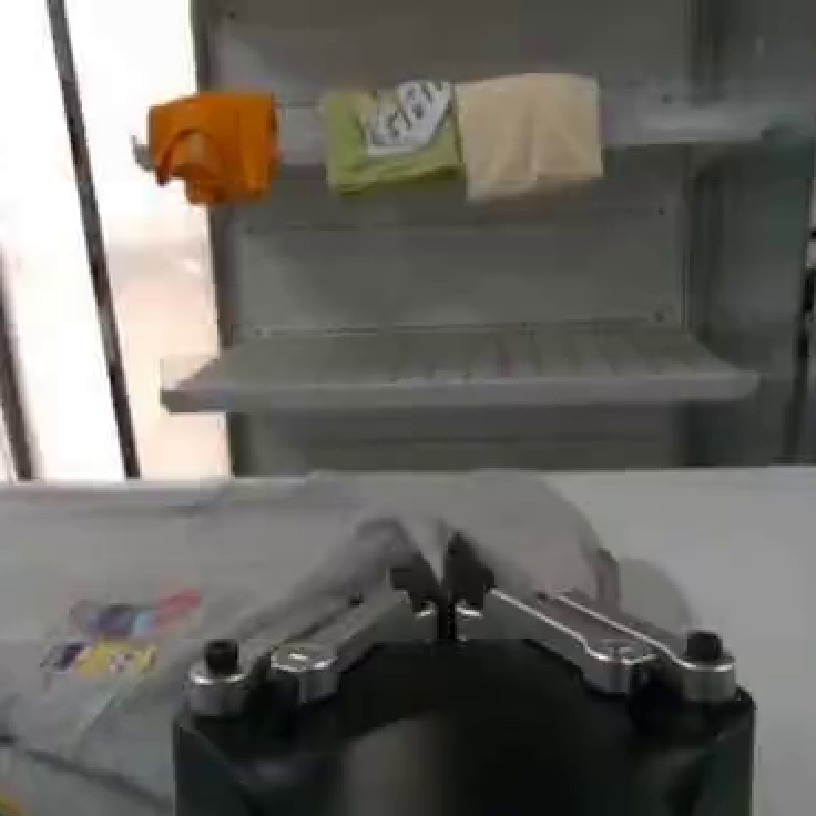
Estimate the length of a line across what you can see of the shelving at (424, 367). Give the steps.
Actual span ≈ 87.4 cm
Edges: (195, 372), (723, 361)
Apparent span = √((723 - 195)² + (372 - 361)²) = 528 px
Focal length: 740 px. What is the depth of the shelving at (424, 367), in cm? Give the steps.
Depth = focal length · actual span / apparent span = 740 · 87.4 / 528 = 122.5 cm
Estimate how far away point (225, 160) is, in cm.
103.4
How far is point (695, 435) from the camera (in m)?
1.414
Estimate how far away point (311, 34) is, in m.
1.368
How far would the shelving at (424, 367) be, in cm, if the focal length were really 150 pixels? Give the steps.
Depth = focal length · actual span / apparent span = 150 · 87.4 / 528 = 24.8 cm
